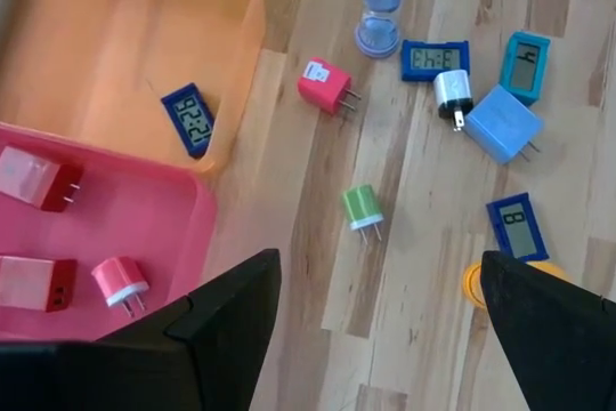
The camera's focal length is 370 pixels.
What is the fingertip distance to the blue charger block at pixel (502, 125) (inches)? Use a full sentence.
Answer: The blue charger block at pixel (502, 125) lies roughly 10.5 in from the fingertips.
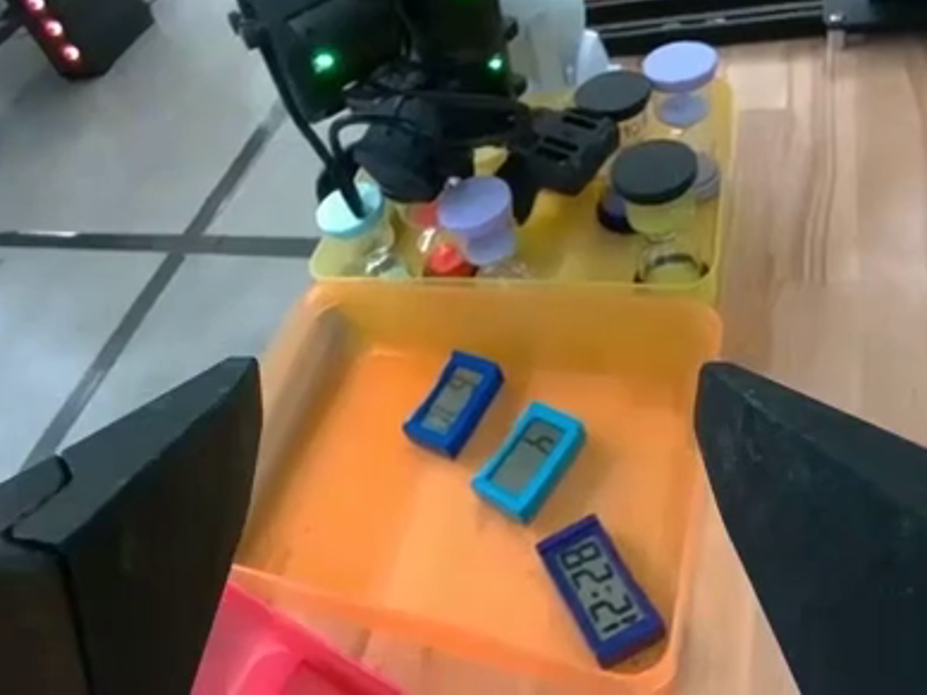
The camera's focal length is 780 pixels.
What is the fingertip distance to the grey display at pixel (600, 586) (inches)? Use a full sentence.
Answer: The grey display at pixel (600, 586) lies roughly 11.6 in from the fingertips.
